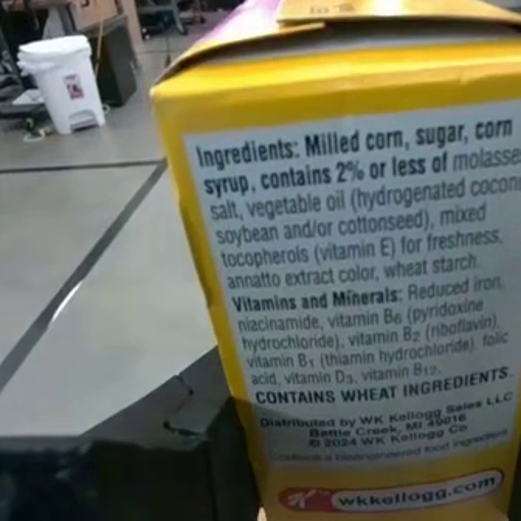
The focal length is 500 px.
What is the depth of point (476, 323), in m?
0.064
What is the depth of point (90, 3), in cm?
408.0
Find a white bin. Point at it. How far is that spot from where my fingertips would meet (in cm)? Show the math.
Where the fingertips would meet: pixel (373, 334), depth ≈ 11.0 cm
White bin: pixel (64, 81), depth ≈ 336.7 cm
Forward = object depth - fingertip depth = 336.7 - 11.0 = 325.7 cm
Right of the fingertips ≈ -178.2 cm
Down from the fingertips ≈ -113.5 cm
Straight-line distance = sqrt(forward^2 + right^2 + down^2) = sqrt(325.7^2 + (-178.2)^2 + (-113.5)^2) = 388.2 cm
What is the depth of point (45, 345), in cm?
173.0
